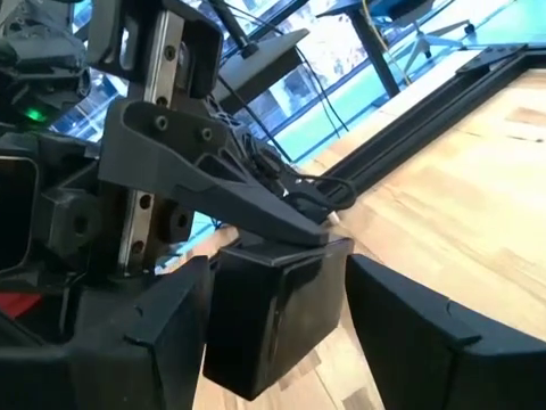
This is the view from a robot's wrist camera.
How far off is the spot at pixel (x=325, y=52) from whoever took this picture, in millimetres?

Close to 3135 mm.

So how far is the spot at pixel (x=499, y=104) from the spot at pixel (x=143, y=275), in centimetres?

It's about 46.5 cm.

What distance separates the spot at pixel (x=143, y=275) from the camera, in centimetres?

Somewhere near 14.4 cm.

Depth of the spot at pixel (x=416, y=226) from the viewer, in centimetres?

It's about 37.4 cm away.

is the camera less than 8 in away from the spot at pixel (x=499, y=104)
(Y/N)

N

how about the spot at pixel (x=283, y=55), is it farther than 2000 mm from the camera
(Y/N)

N

